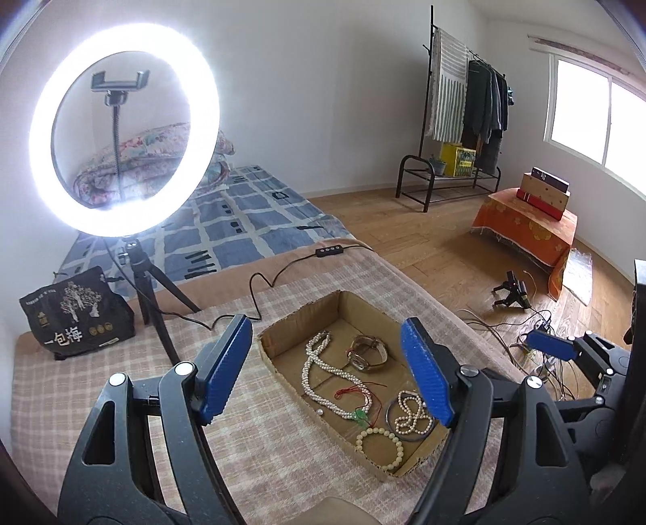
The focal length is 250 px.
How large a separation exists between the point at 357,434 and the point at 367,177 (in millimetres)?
1990

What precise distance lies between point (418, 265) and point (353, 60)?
1.49 meters

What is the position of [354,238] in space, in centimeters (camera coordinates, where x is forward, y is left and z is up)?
(70.7, -8.7, 4.7)

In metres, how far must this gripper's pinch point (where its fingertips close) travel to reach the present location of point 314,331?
0.28

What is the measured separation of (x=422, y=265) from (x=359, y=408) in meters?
1.00

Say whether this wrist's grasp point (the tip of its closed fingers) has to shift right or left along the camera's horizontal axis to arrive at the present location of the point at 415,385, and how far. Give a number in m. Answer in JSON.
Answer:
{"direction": "right", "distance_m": 0.133}

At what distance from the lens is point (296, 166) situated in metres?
1.66

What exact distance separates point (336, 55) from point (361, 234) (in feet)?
4.16

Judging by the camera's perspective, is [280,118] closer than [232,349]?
No

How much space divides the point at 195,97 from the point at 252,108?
4.402ft

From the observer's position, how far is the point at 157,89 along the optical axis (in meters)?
0.92

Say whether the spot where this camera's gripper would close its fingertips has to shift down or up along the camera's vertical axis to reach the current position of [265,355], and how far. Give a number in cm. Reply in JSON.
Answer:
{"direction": "down", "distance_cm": 9.2}

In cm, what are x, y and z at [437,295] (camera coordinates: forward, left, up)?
(98.2, -48.9, -17.2)

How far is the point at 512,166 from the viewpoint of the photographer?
215.1 centimetres

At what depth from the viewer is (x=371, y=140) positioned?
183.3 centimetres

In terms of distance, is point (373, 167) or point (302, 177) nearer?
point (302, 177)

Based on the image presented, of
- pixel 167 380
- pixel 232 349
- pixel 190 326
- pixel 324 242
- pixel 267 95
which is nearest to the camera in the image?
pixel 167 380

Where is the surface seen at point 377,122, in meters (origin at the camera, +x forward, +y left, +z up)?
(1.768, -0.429, 1.067)

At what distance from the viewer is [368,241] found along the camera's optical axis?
1.33 m

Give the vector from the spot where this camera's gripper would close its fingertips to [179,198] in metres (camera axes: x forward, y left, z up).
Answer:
(0.131, 0.175, 0.103)

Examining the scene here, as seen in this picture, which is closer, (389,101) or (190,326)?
(190,326)

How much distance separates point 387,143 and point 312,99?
787mm

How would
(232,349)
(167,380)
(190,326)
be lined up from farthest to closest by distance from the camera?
(190,326), (232,349), (167,380)

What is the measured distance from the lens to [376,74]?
152.3 centimetres

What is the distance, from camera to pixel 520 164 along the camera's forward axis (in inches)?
81.15

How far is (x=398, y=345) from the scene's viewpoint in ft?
1.14

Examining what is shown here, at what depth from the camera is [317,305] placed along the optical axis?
0.38 meters
